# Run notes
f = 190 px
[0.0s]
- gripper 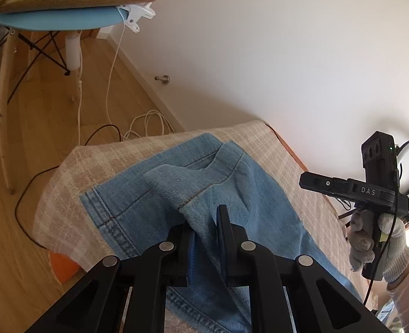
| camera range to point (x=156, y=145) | 20 cm |
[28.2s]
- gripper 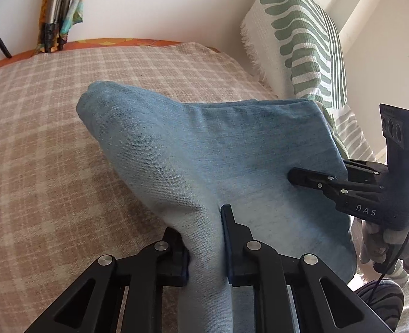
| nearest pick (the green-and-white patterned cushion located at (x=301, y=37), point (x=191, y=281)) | Point (x=191, y=281) |
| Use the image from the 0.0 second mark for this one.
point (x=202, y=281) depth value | 13 cm |
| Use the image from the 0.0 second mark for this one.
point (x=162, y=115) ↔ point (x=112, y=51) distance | 63 cm |
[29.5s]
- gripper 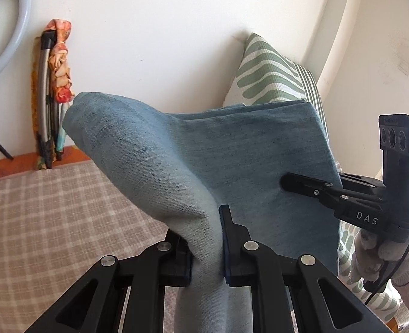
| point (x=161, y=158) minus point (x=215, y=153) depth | -8 cm |
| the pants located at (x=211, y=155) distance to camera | 17 cm |
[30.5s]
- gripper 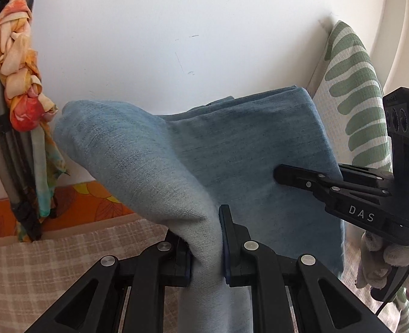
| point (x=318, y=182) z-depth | 13 cm |
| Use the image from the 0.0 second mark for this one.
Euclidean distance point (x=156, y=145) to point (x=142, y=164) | 4 cm |
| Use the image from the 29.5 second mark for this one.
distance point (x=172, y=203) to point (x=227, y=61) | 61 cm |
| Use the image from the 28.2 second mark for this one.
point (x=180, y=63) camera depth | 37 cm |
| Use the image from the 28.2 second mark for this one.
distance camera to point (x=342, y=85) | 63 cm |
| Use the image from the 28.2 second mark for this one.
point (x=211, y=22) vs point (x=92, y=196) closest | Point (x=92, y=196) |
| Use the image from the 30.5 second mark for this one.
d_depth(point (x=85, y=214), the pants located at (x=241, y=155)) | 6 cm |
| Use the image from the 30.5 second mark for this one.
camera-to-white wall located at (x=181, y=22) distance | 18 cm |
